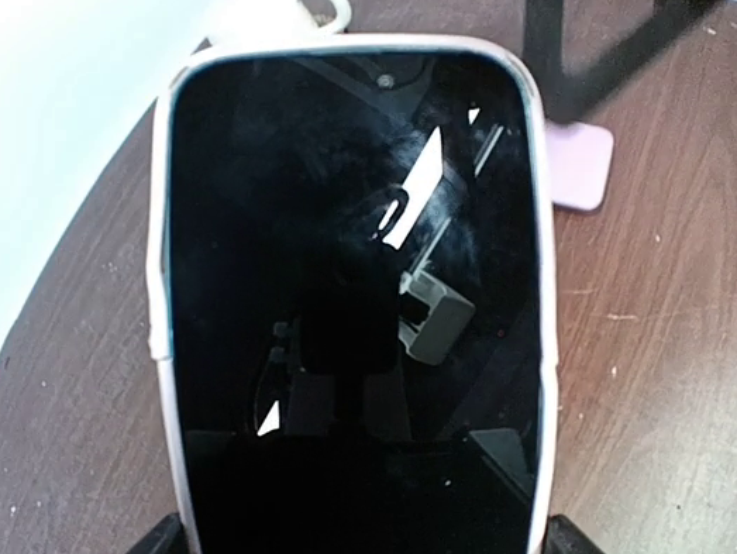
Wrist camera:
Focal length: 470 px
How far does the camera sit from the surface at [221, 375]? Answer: ~8.4cm
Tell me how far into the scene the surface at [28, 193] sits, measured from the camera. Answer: ~47.6cm
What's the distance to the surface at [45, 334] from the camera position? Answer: ~43.1cm
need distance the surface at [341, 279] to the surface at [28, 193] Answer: ~57.6cm
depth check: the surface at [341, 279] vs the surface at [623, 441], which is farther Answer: The surface at [623, 441]
